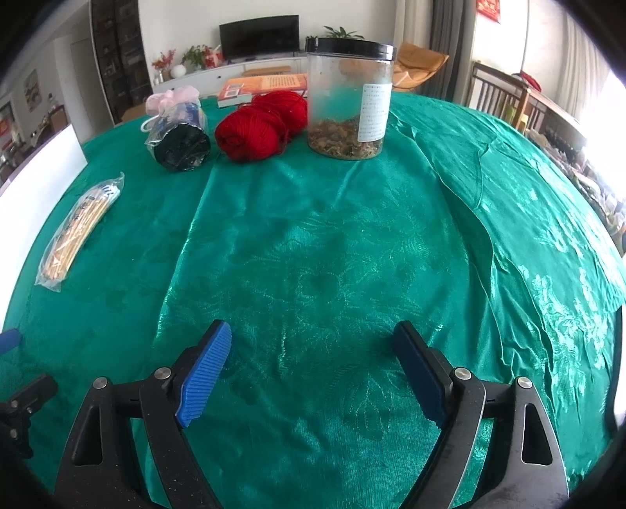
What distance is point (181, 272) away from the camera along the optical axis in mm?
142

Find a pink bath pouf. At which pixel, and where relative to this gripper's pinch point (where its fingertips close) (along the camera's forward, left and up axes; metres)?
(172, 100), offset (0.128, 0.203, 0.271)

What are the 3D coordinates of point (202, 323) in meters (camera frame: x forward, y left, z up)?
(0.121, 0.059, -0.035)

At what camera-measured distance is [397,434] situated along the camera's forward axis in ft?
0.276

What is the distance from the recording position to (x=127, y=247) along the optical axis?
15.8cm

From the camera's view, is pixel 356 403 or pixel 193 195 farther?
pixel 193 195

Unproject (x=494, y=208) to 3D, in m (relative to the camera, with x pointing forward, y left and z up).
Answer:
(0.182, -0.181, 0.050)

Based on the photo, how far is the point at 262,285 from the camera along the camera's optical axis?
136 millimetres

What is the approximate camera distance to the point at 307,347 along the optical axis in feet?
0.373

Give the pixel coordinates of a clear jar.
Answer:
(348, 102)

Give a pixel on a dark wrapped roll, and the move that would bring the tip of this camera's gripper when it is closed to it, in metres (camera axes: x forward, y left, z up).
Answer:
[180,141], offset (0.062, 0.127, 0.151)

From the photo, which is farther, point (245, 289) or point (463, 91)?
point (463, 91)

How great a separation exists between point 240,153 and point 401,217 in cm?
15.5

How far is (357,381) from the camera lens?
0.103m

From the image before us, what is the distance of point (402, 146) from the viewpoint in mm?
239

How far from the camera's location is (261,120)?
0.193 meters

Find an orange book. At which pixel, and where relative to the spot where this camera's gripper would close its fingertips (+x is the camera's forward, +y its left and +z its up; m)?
[262, 86], offset (0.239, 0.091, 0.364)

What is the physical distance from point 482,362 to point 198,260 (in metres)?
0.184

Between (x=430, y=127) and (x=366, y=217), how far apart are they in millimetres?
259

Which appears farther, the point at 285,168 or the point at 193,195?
the point at 285,168

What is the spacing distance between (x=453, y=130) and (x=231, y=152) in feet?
1.112

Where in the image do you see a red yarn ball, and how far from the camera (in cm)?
(258, 127), 19.2 cm
